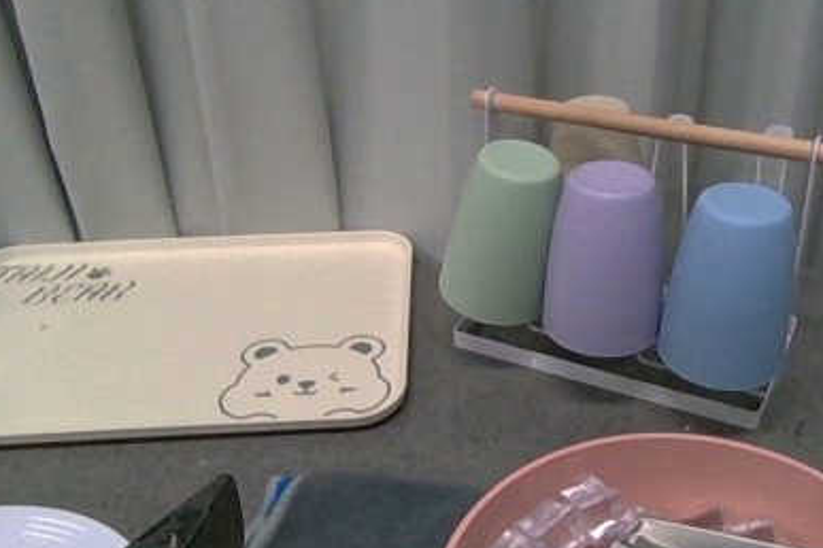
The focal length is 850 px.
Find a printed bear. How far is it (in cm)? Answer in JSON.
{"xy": [320, 381], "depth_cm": 60.4}
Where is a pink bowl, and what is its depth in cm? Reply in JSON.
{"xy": [675, 476], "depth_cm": 39.8}
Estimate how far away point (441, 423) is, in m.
0.566
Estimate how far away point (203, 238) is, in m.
0.770
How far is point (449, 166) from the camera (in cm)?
71.6
